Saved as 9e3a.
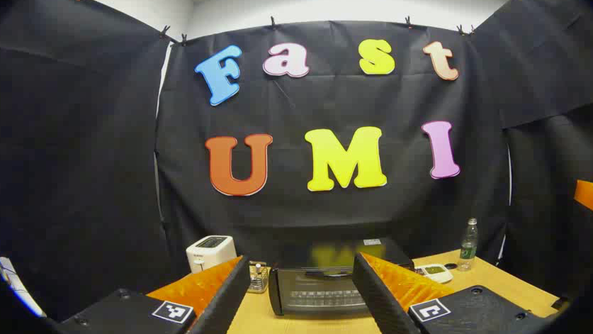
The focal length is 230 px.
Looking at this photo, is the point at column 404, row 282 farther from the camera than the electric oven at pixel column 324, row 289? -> No
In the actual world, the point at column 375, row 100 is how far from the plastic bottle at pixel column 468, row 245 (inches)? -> 31.9
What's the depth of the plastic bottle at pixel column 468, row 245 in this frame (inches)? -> 20.9
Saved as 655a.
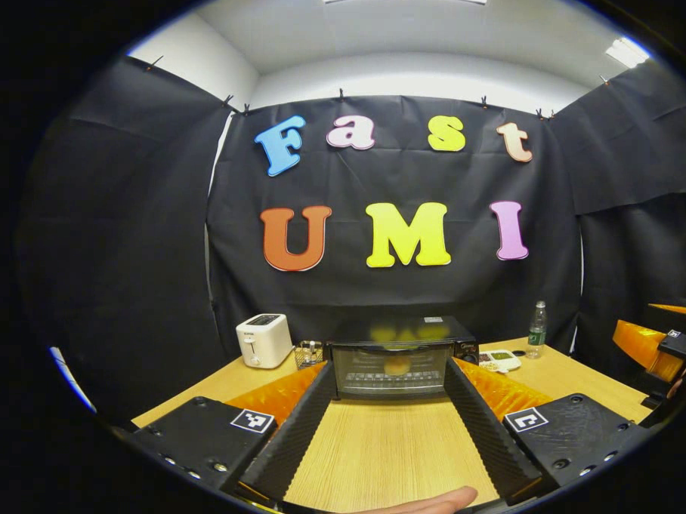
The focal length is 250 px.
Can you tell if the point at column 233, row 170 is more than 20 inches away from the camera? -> Yes
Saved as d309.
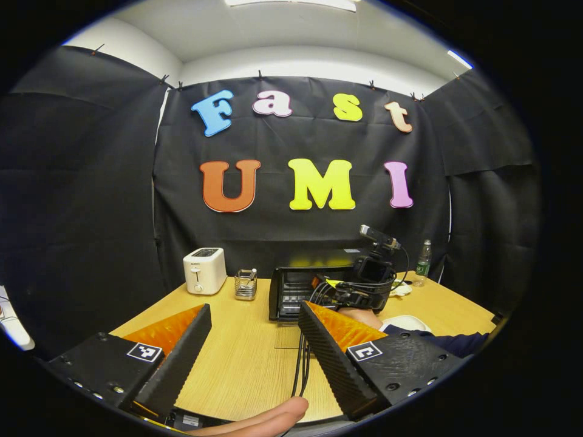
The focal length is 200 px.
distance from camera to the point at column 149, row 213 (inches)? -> 32.3
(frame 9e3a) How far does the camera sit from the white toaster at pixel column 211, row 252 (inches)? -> 25.4
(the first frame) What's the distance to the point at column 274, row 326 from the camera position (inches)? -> 17.2
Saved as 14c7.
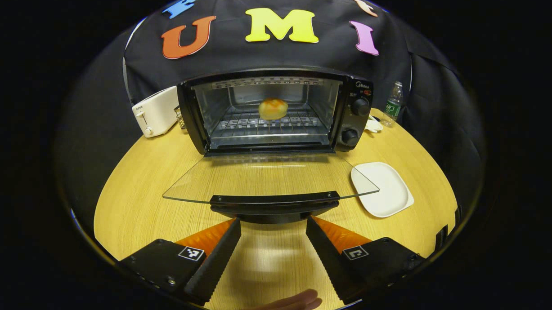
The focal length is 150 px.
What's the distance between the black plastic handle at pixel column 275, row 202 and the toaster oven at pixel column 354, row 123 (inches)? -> 8.6
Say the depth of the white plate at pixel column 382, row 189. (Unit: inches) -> 8.6
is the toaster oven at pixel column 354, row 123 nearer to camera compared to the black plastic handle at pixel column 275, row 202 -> No
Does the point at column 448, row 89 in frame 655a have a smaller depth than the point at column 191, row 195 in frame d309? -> No
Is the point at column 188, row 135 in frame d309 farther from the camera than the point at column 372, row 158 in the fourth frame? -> Yes
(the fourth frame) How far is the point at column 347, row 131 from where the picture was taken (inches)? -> 9.8
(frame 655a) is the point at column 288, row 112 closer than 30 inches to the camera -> No
